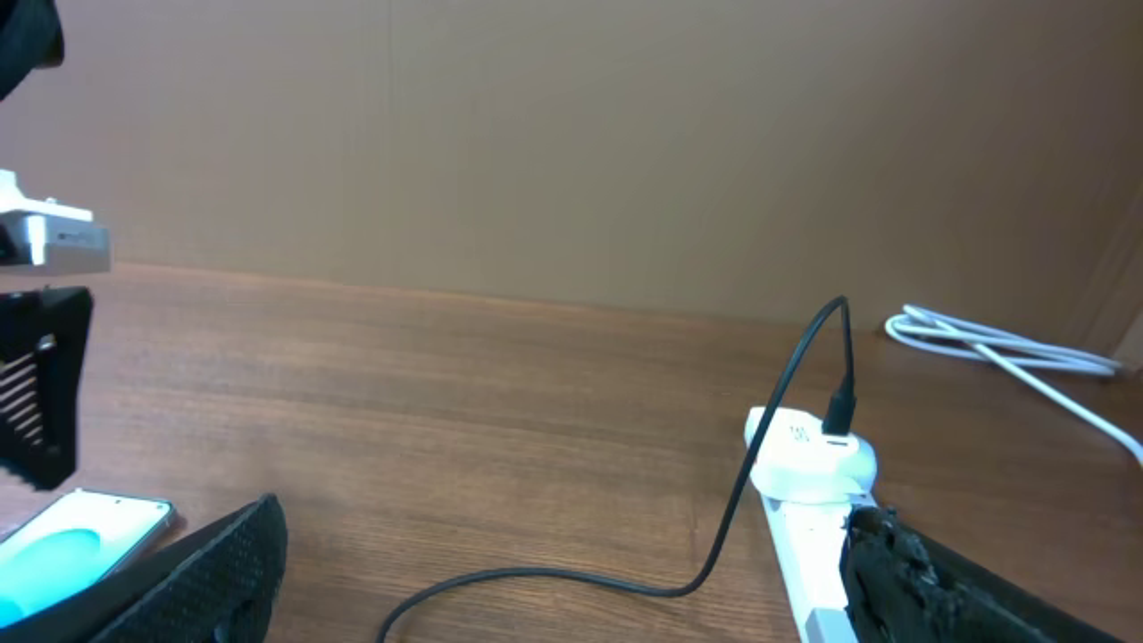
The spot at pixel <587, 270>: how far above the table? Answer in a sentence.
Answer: The spot at pixel <587, 270> is 3.9 centimeters above the table.
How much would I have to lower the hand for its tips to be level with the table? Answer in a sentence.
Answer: To bring its tips level with the table, the hand must descend 18.9 centimeters.
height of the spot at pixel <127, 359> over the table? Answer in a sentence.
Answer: Measured up from the table, the spot at pixel <127, 359> is at 0.0 centimeters.
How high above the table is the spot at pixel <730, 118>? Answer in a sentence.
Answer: Relative to the table, the height of the spot at pixel <730, 118> is 20.8 centimeters.
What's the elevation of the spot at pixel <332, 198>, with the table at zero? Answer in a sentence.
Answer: Relative to the table, the height of the spot at pixel <332, 198> is 9.5 centimeters.
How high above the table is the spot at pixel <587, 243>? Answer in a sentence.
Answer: Measured up from the table, the spot at pixel <587, 243> is at 7.0 centimeters.
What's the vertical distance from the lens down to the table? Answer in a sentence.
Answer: The lens's height over the table is 26.1 centimeters.
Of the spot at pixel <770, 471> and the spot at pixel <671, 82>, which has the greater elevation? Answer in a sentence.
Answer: The one that's higher is the spot at pixel <671, 82>.
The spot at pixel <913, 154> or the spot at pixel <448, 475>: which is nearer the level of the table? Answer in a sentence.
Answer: The one that's lower is the spot at pixel <448, 475>.
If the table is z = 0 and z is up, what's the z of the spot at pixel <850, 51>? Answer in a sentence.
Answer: Relative to the table, the height of the spot at pixel <850, 51> is 27.5 centimeters.
